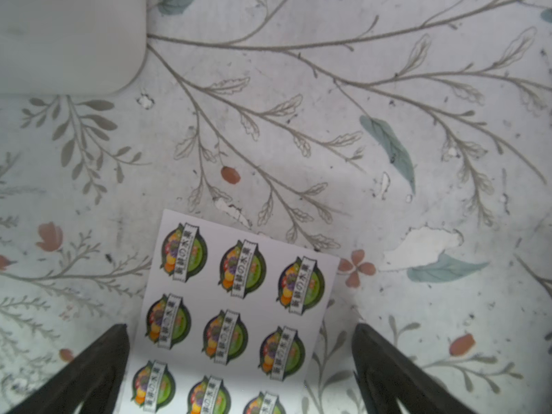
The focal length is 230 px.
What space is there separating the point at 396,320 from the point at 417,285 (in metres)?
0.02

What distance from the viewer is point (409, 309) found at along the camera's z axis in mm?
102

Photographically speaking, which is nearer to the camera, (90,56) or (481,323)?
(90,56)

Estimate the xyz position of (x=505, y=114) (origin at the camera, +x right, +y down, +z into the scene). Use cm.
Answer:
(8.5, -3.3, 9.9)

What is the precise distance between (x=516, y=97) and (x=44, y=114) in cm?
18.0

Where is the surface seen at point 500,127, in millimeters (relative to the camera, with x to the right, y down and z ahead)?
(83, -28, 99)

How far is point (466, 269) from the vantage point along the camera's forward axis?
0.10m

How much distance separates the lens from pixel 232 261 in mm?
93

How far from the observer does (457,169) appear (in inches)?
3.91

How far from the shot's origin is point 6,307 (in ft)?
0.28

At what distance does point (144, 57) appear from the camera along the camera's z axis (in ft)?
0.27

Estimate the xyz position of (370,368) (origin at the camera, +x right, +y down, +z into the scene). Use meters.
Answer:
(0.034, 0.057, 0.093)

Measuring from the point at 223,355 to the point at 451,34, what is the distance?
0.480ft

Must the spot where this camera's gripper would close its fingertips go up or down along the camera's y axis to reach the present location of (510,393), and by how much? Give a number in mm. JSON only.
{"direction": "down", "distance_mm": 21}

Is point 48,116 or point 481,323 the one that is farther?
point 481,323

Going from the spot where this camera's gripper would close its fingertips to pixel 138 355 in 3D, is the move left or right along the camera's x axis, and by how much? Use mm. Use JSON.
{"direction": "left", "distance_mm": 36}

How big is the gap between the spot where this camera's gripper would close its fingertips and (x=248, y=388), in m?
0.02

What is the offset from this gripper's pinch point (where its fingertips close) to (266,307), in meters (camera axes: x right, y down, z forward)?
(0.008, -0.011, 0.001)

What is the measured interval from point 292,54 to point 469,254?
3.97 inches

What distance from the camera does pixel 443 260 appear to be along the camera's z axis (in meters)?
0.10

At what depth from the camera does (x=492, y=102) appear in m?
0.10

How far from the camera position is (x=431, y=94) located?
0.10m

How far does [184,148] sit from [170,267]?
4.5cm

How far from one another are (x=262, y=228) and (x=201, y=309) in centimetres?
4.0
